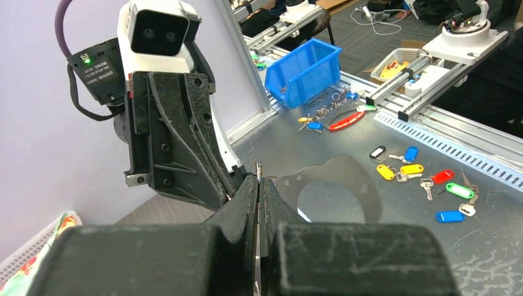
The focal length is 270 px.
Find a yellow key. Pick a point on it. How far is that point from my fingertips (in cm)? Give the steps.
Where the fingertips would meet: at (256, 181), depth ~ 14.9 cm
Yellow key: at (385, 172), depth ~ 62.7 cm
Ahead = object depth - fingertip depth = 62.7 - 14.9 = 47.8 cm
Right of the fingertips ~ 29.6 cm
Down from the fingertips ~ 3.5 cm
Distance = sqrt(ahead**2 + right**2 + down**2) = sqrt(47.8**2 + 29.6**2 + 3.5**2) = 56.3 cm
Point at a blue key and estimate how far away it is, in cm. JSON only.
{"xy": [451, 216], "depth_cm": 51.3}
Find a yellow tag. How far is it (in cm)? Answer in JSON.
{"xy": [414, 169], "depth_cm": 60.7}
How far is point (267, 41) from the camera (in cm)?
131.8
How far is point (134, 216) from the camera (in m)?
0.834
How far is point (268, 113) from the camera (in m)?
0.948
